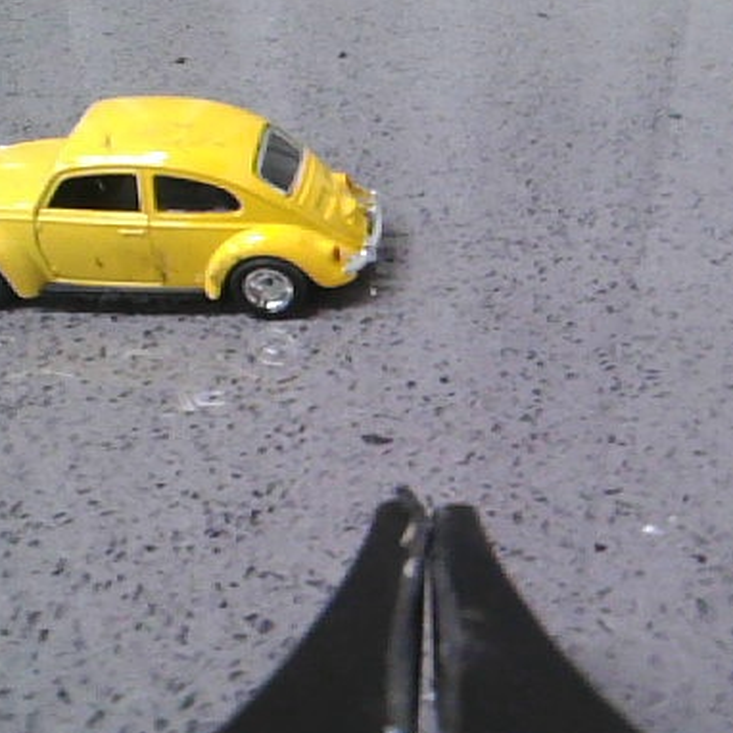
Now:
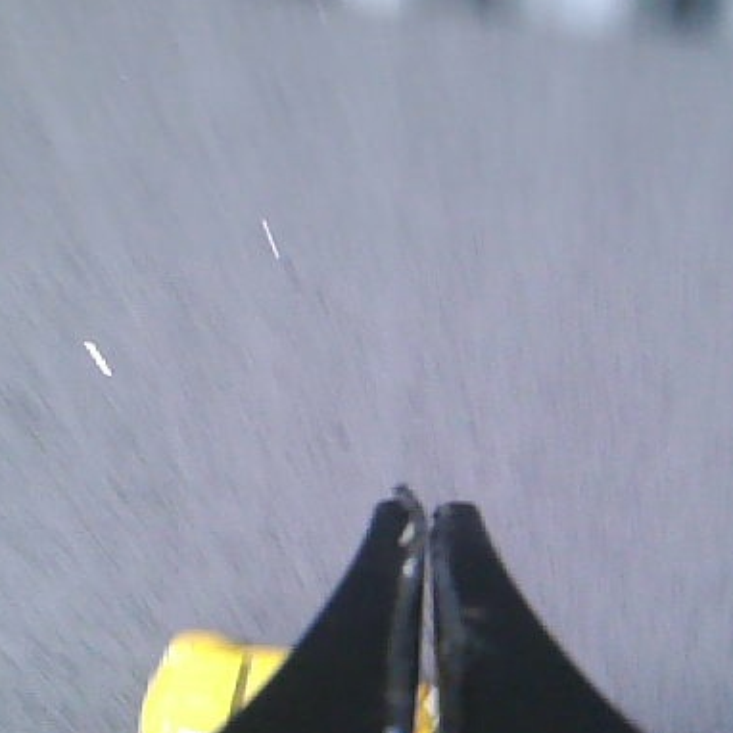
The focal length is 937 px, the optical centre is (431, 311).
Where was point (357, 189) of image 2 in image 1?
out of view
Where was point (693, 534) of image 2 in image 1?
[618, 108]
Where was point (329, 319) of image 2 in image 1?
[192, 13]
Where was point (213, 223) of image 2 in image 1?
out of view
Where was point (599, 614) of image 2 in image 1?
[511, 159]
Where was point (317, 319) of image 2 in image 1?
[179, 13]
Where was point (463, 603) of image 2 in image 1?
on the gripper
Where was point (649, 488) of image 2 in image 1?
[563, 85]
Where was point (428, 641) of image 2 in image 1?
moved
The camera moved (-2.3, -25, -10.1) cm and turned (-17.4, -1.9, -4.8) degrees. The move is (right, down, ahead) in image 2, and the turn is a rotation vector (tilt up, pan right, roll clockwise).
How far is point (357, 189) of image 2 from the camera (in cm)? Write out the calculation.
Match in image 1: out of view, so can't triangulate
Depth ≈ 49.1 cm
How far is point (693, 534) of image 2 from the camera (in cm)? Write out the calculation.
Match in image 1: (618, 108)
Lens distortion: small
Without the rotation = (618, 108) rotated by (17.4, 1.9, 4.8) degrees = (707, -204)
Shift in y = -204 − 534 = -738 px
Pixels from centre = -204 − 311 = -515 px
Depth = (focal length × move down − pixels from centre × move ahead) ÷ shift = (937 × (-25) − (-515) × (-10.1)) ÷ (-738) = (-23425 − 5201.5) ÷ (-738) = -28626.5 ÷ (-738) = 38.8 cm
